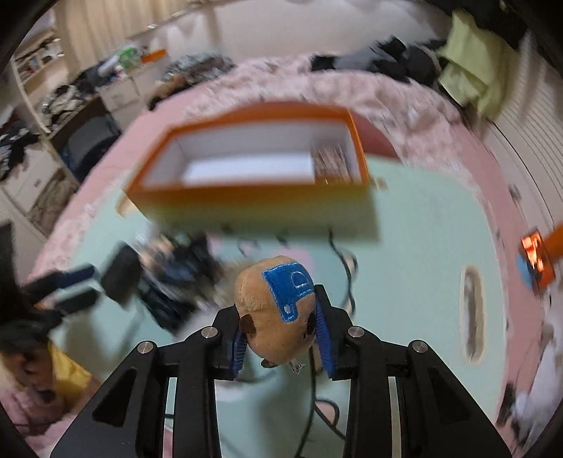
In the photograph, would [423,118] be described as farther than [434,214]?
Yes

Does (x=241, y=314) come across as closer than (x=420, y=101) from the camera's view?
Yes

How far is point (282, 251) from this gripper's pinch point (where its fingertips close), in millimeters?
74

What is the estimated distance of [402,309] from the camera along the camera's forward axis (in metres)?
0.155

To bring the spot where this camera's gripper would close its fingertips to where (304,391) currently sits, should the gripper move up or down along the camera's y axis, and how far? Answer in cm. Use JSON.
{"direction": "down", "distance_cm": 7.9}

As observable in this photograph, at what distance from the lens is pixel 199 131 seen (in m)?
0.251

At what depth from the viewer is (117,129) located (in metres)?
1.134

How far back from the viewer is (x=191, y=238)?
0.726ft

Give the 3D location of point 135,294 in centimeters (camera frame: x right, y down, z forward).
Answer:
(-15.7, 6.2, 19.0)

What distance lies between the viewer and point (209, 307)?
0.153m

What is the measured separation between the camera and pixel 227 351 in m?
0.072

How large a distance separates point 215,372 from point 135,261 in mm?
175

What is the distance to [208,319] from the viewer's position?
0.488ft

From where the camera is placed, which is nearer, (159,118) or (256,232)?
(256,232)

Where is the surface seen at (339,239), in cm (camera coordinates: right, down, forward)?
(5.5, 0.3, 19.9)

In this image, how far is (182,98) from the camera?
93.7cm

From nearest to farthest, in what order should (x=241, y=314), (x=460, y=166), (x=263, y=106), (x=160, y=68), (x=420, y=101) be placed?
(x=241, y=314)
(x=263, y=106)
(x=460, y=166)
(x=420, y=101)
(x=160, y=68)

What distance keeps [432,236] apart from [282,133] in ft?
0.683

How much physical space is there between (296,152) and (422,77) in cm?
95.5

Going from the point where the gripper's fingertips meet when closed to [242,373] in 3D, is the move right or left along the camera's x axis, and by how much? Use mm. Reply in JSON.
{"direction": "left", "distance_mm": 31}

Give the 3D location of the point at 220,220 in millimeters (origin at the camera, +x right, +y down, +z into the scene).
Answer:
(-58, -16, 204)

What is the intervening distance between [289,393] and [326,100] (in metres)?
0.636

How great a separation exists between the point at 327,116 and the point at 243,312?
226 millimetres

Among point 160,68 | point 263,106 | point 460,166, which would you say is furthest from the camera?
point 160,68

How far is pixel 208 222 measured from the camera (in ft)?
0.684

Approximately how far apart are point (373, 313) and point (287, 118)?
221mm

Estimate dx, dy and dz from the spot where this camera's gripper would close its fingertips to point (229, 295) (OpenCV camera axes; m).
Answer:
(-0.038, 0.007, 0.024)
